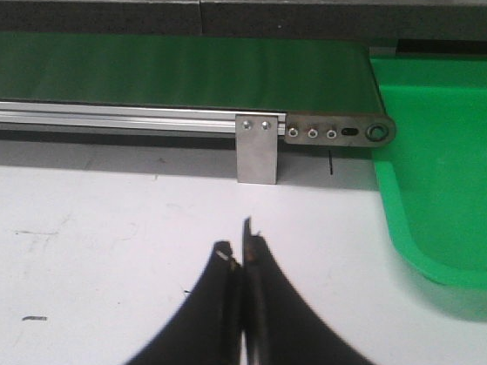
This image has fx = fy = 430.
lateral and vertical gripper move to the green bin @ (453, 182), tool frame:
right by 181mm, down by 79mm
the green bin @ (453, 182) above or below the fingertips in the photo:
above
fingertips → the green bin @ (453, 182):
308mm
